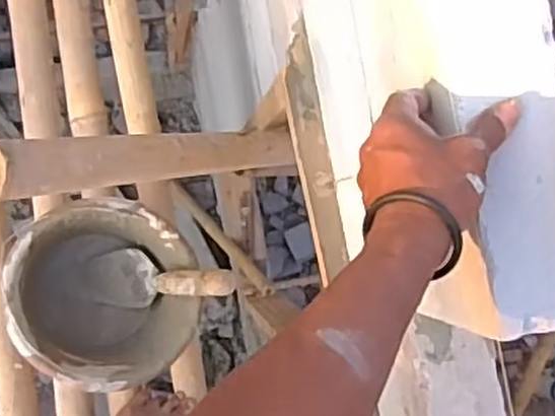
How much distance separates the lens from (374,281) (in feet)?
1.296

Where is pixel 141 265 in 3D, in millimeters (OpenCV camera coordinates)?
(-203, 86, 1113)

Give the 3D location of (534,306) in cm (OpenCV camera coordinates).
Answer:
(17.0, 6.5, 50.0)

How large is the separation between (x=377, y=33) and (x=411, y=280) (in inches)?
11.84

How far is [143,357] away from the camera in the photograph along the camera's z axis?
3.456ft

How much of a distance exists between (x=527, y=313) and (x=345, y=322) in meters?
0.178

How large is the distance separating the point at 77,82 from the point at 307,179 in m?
0.470

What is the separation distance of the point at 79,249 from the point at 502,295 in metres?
0.787

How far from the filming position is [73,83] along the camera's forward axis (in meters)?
1.208

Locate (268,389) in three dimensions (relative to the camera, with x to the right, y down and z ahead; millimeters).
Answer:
(-4, 82, 338)

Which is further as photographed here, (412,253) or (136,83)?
(136,83)

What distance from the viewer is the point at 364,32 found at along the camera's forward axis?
0.669 m

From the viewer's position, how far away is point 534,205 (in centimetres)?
49.8

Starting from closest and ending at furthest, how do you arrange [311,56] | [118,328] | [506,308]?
[506,308]
[311,56]
[118,328]

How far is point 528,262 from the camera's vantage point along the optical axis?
0.499 meters

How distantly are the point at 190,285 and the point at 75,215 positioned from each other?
185mm

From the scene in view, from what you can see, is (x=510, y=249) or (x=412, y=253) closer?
(x=412, y=253)

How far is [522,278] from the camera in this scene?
49.8 centimetres

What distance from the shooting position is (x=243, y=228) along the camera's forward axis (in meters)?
2.627

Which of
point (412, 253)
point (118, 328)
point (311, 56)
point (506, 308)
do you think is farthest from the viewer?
point (118, 328)

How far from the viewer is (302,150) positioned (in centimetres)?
95.4

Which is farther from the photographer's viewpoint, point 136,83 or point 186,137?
point 136,83
